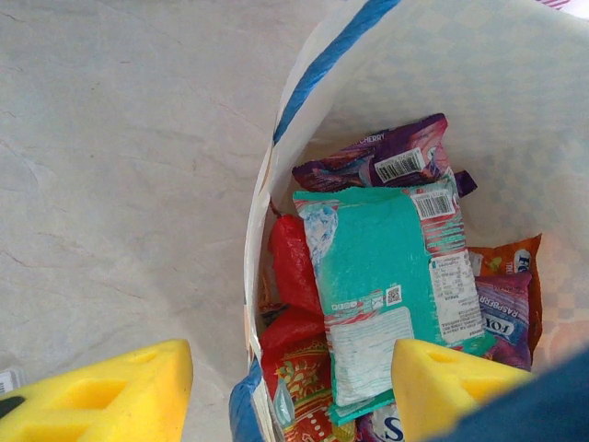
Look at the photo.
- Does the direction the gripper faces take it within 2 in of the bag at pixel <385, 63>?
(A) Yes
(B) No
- B
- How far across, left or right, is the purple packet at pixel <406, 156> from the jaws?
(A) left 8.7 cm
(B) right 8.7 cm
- B
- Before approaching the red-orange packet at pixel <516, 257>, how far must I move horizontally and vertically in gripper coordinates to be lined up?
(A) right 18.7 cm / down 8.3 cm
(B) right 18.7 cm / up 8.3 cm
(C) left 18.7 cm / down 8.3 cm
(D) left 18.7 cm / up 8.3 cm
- A
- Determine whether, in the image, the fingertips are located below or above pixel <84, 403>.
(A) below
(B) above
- B
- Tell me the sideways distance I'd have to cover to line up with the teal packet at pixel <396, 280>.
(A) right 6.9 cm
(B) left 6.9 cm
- A
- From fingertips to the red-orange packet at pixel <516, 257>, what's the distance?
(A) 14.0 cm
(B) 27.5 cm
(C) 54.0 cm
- B
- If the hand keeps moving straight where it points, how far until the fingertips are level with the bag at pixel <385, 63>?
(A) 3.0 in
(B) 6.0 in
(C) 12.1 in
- B
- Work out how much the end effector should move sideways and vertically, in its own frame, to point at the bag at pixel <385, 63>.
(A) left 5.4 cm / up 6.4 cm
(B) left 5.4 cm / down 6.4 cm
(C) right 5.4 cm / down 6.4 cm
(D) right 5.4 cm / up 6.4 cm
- D
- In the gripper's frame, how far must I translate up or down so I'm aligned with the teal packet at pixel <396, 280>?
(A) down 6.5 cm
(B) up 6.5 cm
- A
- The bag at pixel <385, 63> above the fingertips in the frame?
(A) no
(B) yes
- B
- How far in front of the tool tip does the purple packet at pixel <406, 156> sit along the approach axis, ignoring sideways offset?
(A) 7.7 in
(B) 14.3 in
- A
